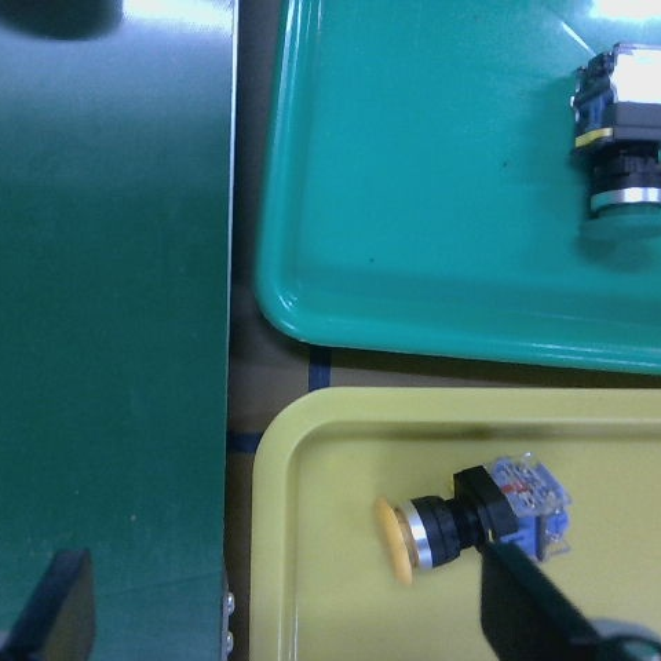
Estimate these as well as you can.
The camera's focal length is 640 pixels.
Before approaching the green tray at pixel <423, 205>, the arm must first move 2.8 inches right and 4.0 inches up.
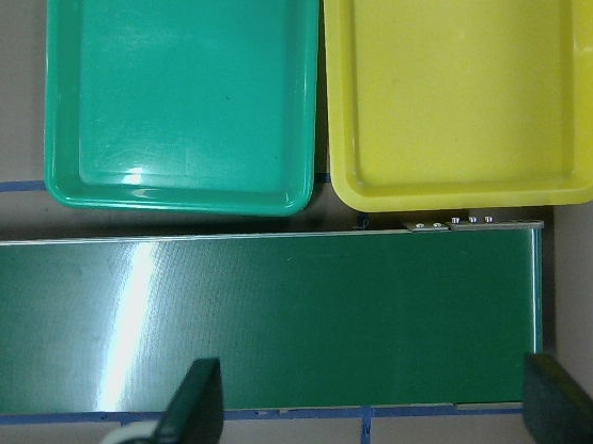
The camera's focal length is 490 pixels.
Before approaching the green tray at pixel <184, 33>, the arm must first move 6.2 inches left and 7.0 inches up.
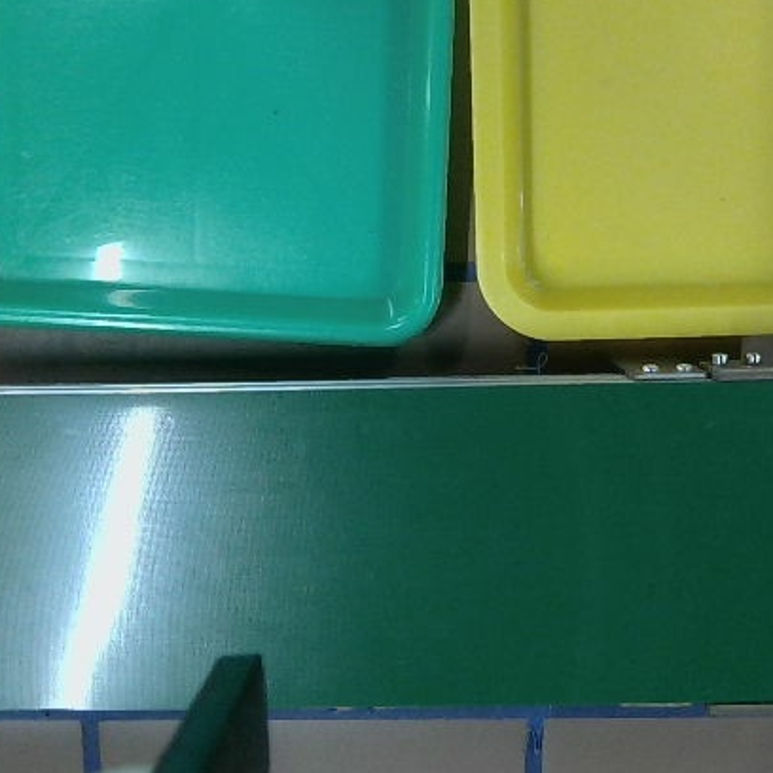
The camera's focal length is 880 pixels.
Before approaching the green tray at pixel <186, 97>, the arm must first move 5.9 inches left and 6.2 inches up.
